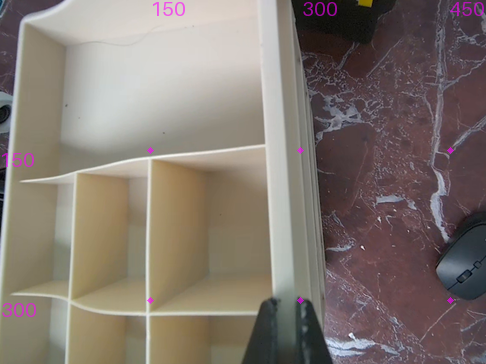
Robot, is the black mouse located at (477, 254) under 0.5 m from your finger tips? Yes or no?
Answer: Yes.
